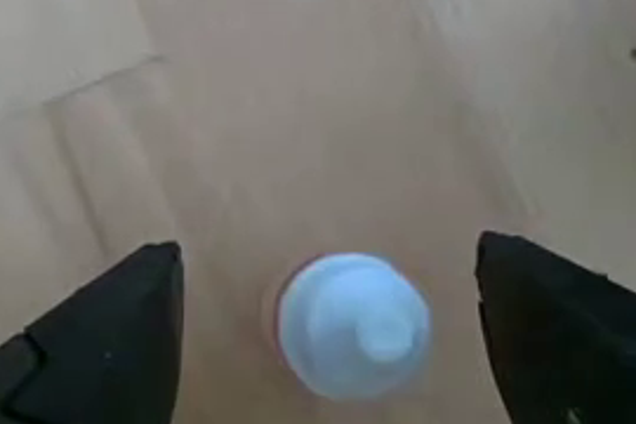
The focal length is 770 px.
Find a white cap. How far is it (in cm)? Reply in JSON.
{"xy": [352, 312], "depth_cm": 8.1}
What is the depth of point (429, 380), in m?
0.123
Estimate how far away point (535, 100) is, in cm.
13.3
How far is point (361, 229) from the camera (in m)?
0.127
